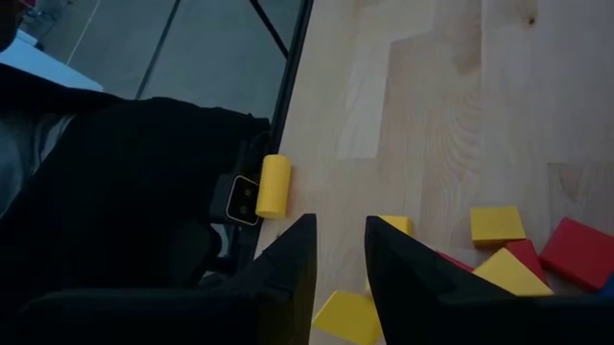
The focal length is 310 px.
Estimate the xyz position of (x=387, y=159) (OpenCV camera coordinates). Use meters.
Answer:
(0.072, -0.013, 0.287)

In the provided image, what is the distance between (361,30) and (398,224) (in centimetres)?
23.8

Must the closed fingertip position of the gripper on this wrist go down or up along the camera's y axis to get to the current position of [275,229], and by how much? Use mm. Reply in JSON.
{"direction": "down", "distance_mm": 39}

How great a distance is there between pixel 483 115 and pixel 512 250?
0.119 meters

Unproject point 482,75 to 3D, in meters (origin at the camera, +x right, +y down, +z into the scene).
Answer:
(0.152, -0.086, 0.271)

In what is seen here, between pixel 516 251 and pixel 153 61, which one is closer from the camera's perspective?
pixel 516 251

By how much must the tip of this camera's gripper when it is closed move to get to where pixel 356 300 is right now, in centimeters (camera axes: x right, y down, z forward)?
(2.4, 7.4, 11.7)

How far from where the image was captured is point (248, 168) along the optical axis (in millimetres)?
328

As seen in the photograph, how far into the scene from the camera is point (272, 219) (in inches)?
12.78

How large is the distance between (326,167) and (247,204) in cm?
8.8

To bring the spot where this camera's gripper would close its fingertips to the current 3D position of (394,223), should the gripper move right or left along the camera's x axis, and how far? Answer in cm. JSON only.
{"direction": "right", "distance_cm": 5.8}

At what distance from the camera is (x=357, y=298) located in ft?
0.743

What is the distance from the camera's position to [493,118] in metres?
0.253

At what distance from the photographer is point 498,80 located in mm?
262

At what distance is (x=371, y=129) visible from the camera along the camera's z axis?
1.004 ft

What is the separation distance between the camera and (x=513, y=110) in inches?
9.74

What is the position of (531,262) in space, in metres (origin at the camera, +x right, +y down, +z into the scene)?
(0.132, 0.052, 0.183)

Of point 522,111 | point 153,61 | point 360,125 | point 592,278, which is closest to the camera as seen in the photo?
point 592,278

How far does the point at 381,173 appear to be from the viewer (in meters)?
0.284

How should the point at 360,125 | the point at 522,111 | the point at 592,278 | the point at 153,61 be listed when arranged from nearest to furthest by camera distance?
the point at 592,278
the point at 522,111
the point at 360,125
the point at 153,61

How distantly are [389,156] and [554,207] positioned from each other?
12.7cm

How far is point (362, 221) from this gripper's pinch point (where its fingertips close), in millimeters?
173

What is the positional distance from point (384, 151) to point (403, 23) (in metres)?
0.152

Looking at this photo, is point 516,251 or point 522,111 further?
point 522,111

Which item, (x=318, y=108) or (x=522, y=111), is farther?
(x=318, y=108)

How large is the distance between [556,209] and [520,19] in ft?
0.564

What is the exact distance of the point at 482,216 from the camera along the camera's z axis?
0.744 ft
